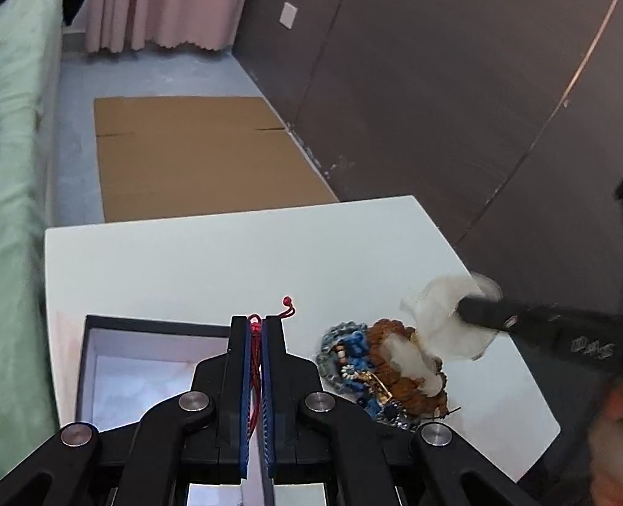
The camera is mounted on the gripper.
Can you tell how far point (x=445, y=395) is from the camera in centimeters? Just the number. 29.6
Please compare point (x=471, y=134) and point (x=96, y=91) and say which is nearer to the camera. point (x=471, y=134)
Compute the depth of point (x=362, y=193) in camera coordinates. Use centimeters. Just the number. 109.2
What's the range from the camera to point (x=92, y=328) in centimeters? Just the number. 19.7
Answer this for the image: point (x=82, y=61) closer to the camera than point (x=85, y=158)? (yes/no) No.
